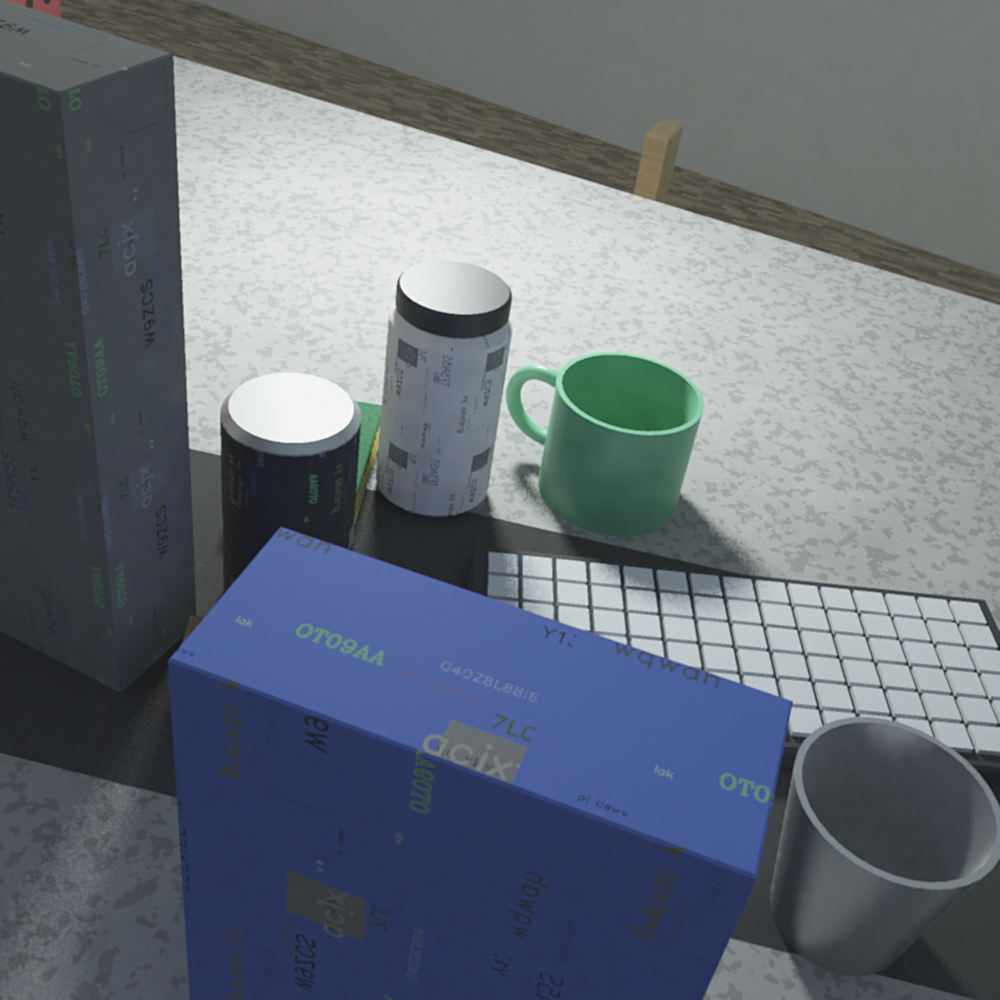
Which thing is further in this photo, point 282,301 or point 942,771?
point 282,301

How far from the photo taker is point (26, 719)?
1.784ft

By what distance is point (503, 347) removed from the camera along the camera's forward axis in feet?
2.096

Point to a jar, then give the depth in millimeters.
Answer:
[443, 386], 635 millimeters

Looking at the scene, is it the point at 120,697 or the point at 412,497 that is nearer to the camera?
the point at 120,697

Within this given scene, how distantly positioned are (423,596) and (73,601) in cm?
26.5

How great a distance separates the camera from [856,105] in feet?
10.052

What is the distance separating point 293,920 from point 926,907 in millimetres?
243

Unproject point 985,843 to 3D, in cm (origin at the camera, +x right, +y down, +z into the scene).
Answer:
(19.2, 13.6, 46.5)

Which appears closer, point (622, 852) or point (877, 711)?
point (622, 852)

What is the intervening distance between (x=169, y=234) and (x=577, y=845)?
297 millimetres

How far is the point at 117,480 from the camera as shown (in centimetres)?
49.5

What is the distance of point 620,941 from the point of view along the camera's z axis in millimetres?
310

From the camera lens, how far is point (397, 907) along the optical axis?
1.105 feet

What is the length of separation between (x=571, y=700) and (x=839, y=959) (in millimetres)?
249

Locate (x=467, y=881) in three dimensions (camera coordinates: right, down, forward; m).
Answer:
(-0.009, 0.103, 0.318)

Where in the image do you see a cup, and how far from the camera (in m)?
[887,825], 0.518 m

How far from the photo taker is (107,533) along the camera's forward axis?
503 millimetres

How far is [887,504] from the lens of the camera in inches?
30.30
